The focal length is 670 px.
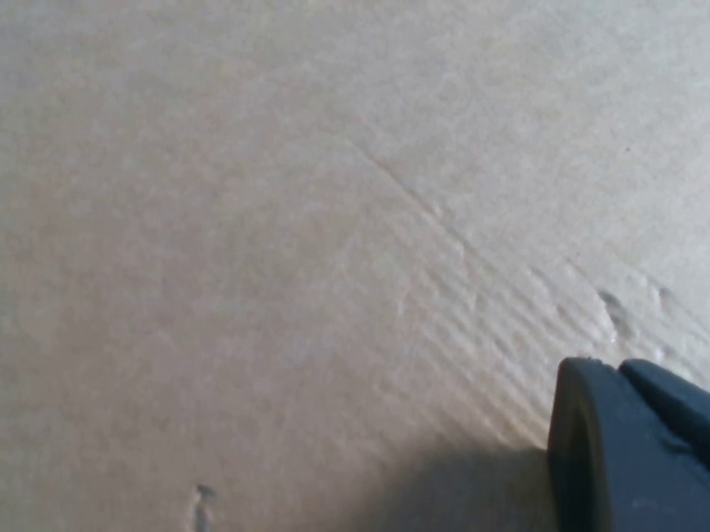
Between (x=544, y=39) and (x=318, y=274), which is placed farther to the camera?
(x=544, y=39)

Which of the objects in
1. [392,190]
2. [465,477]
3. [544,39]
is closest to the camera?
[465,477]

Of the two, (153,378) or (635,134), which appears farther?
(635,134)

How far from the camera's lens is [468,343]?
130 mm

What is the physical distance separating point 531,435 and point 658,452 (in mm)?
36

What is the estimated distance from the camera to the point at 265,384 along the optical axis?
118 millimetres

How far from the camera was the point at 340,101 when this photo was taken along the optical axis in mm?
160

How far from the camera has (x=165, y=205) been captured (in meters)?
0.135

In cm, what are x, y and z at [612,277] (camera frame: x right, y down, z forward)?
(5.4, 0.1, 14.5)

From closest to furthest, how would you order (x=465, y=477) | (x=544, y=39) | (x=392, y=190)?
(x=465, y=477) → (x=392, y=190) → (x=544, y=39)

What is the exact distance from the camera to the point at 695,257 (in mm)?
151

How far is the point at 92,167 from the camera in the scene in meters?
0.137

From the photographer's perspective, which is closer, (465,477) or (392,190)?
(465,477)

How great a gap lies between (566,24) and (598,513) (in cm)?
15.6

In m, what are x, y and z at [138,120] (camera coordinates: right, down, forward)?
(-0.047, -0.033, 0.146)

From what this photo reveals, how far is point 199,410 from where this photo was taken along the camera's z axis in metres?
0.114

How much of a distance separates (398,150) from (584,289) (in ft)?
0.167

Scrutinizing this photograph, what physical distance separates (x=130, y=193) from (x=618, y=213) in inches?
4.21

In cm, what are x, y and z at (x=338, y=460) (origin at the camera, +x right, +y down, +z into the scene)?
(-0.3, 3.2, 11.3)

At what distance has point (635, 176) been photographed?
163mm

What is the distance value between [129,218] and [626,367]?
95 mm

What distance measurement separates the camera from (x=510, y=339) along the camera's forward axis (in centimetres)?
13.2

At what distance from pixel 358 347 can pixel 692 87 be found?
0.128 metres
